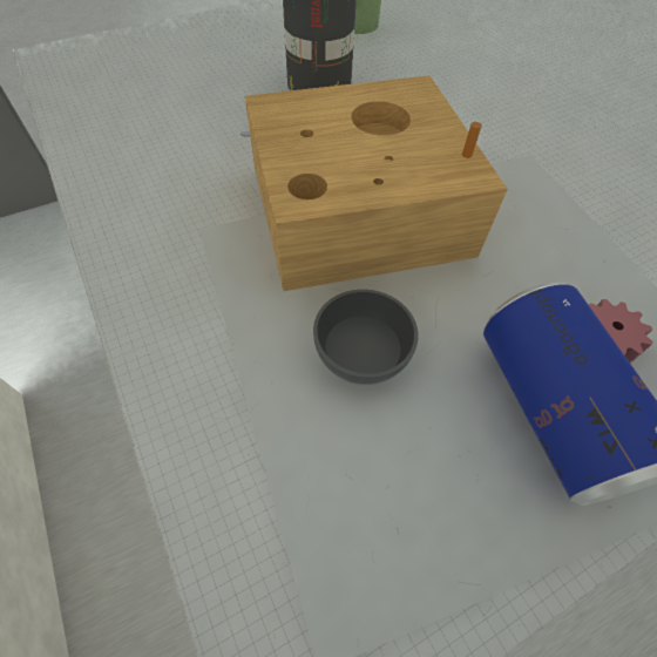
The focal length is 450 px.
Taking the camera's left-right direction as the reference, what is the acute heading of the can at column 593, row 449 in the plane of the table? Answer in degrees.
around 75 degrees
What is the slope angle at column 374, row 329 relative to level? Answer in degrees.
around 0 degrees
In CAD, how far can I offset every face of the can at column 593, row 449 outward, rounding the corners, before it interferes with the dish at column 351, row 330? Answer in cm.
around 4.4 centimetres
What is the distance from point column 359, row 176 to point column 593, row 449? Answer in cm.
around 22.7 centimetres
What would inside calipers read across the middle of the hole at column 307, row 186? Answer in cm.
around 2.8 centimetres
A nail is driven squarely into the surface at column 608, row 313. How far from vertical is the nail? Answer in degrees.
around 0 degrees
